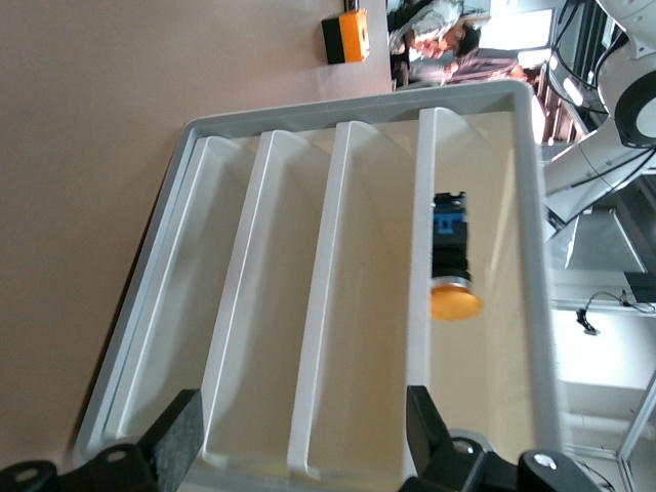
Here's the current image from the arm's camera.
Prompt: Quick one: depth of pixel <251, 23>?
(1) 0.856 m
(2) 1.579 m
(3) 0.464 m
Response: 3

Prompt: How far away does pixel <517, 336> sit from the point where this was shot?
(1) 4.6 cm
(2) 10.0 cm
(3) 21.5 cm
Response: 3

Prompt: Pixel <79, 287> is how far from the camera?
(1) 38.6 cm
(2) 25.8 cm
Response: 2

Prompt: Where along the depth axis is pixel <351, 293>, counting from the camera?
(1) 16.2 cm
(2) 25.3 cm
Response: 2

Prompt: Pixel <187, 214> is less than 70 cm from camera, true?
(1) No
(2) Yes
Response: 2

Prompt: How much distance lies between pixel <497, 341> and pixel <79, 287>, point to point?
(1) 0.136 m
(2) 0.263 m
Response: 2

